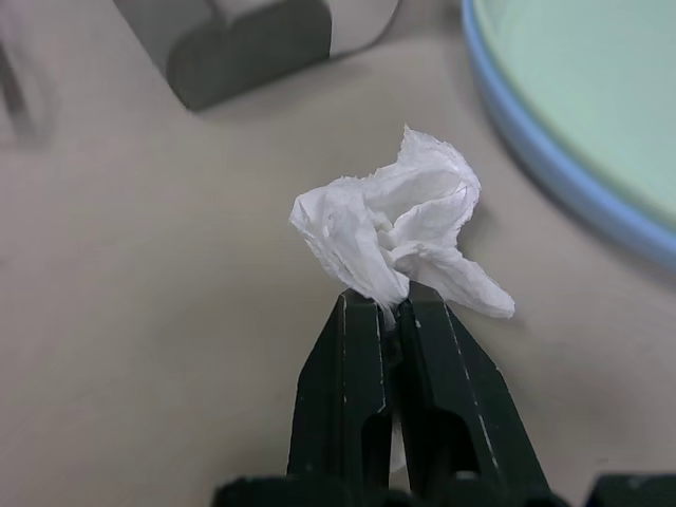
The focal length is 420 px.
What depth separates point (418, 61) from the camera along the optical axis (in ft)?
0.466

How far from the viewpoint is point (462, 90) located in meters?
0.138

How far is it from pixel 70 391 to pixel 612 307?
0.135m

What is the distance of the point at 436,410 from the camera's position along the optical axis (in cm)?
6.1

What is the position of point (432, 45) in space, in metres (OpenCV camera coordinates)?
(0.035, -0.073, 0.145)

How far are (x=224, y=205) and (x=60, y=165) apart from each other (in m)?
0.050

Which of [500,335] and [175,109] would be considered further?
[175,109]

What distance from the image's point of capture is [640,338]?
0.105 meters

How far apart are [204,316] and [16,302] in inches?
1.84

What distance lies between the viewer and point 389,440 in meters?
0.065

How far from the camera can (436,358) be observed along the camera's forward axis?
6.8 cm

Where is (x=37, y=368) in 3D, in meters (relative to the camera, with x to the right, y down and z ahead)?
(-0.069, 0.027, 0.096)

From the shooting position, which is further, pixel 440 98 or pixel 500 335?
pixel 440 98

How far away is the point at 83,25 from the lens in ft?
0.463

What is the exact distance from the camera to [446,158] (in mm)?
102

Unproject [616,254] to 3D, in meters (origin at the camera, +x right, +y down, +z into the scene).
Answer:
(0.079, 0.000, 0.115)

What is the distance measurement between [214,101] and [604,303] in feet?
0.413

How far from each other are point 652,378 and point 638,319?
0.050ft

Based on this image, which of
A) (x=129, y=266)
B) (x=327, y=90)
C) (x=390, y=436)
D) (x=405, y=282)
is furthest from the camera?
(x=327, y=90)

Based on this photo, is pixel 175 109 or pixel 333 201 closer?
pixel 333 201

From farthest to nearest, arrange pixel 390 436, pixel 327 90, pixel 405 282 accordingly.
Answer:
pixel 327 90, pixel 405 282, pixel 390 436

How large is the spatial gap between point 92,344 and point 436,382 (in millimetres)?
81

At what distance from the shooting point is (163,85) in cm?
13.3
